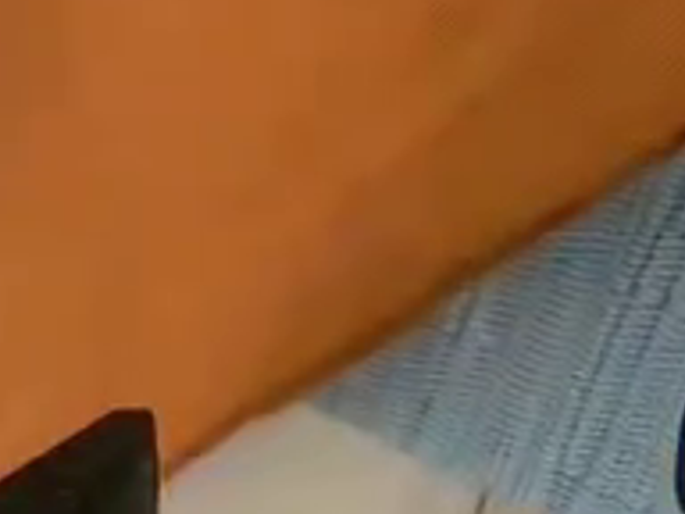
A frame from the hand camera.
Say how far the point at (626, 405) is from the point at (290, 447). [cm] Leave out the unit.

4.5

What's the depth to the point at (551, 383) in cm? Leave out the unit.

14.4

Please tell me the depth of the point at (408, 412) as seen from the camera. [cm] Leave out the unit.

15.1

